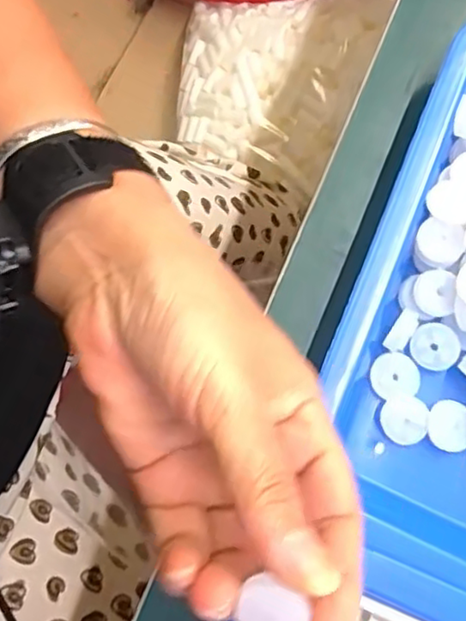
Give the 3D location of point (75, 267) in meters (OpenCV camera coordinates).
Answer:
(-0.057, -0.017, 0.225)

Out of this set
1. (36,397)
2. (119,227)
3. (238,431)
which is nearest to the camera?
(238,431)

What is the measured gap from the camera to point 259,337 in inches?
8.46

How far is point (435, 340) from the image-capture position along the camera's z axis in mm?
294

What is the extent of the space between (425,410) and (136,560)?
0.313 metres

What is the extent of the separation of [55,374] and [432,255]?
0.251m

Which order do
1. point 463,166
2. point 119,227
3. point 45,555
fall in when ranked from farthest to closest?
point 45,555
point 463,166
point 119,227

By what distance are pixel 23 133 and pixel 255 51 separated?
76.6cm

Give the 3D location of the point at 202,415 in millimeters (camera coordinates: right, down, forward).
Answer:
(-9, 29, 195)

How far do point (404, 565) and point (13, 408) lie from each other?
0.789 feet

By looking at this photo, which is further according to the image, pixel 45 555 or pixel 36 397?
pixel 45 555

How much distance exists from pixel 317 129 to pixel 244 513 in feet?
2.471

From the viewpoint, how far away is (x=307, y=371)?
0.228 m

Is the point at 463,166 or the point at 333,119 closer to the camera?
the point at 463,166

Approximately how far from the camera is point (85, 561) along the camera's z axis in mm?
485

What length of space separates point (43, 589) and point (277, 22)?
82.8cm

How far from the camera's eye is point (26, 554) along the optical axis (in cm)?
45.9

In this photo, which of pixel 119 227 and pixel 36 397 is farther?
pixel 36 397

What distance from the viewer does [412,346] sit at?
29.6 cm

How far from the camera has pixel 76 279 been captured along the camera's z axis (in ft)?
0.734

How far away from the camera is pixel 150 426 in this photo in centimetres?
23.0

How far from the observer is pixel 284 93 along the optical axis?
887mm

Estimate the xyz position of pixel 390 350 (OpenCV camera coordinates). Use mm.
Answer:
(71, 15, 296)
